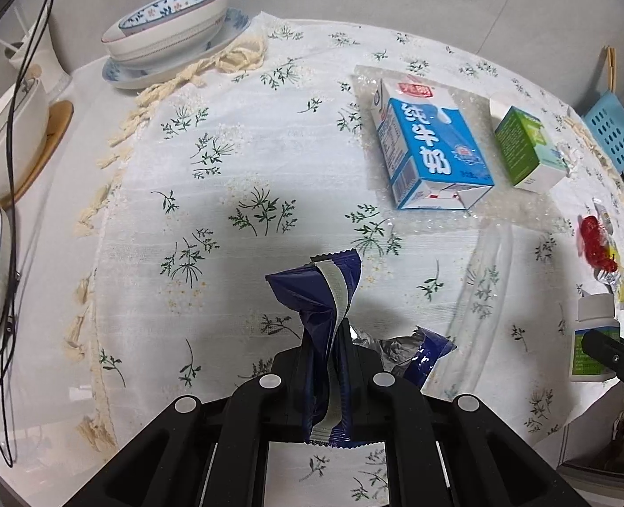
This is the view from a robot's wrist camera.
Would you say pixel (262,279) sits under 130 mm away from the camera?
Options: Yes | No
No
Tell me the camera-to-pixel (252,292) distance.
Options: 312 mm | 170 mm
170 mm
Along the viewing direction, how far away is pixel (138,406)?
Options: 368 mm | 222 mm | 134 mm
134 mm
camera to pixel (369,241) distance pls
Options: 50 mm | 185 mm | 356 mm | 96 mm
185 mm
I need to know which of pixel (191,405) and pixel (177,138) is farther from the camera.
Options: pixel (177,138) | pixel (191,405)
pixel (177,138)
